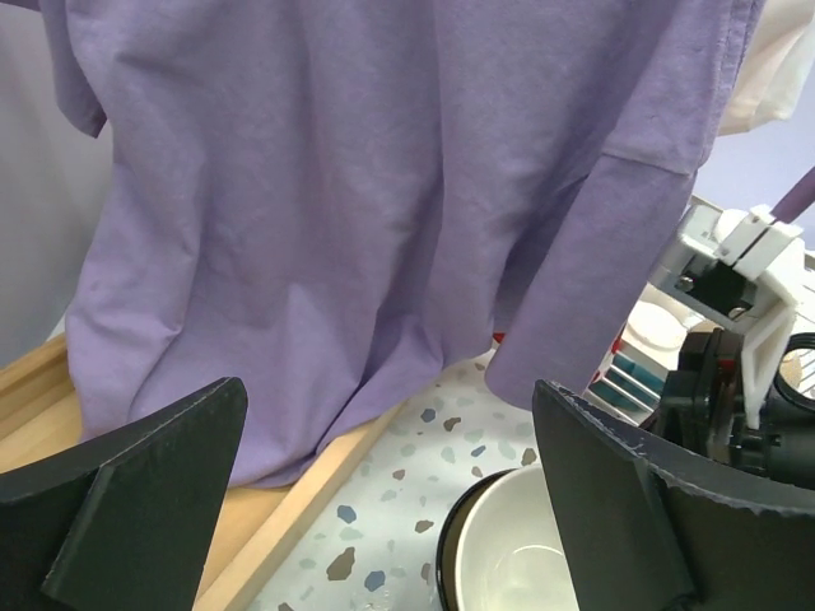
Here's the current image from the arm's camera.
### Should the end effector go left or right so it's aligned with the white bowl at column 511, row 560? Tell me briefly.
Right!

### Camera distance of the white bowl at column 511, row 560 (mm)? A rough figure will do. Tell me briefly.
I'd say 299 millimeters.

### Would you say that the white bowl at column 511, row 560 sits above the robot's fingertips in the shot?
No.

